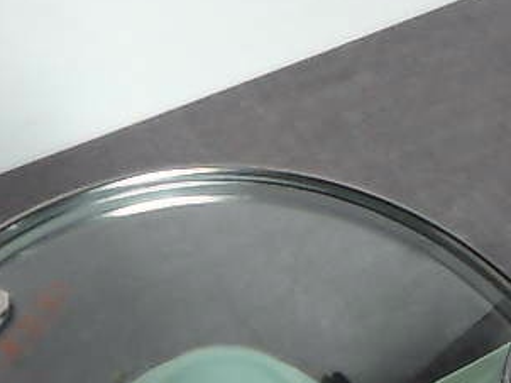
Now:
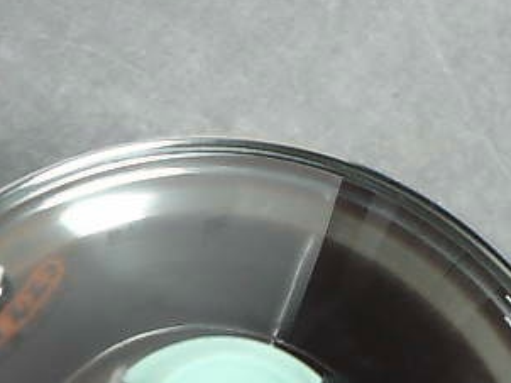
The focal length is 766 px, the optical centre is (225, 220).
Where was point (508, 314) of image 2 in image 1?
out of view
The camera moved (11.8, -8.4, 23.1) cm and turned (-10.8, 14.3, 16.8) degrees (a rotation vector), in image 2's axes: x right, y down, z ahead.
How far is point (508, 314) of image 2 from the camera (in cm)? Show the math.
Same point in image 1: out of view, so can't triangulate
Estimated depth ~ 15.9 cm
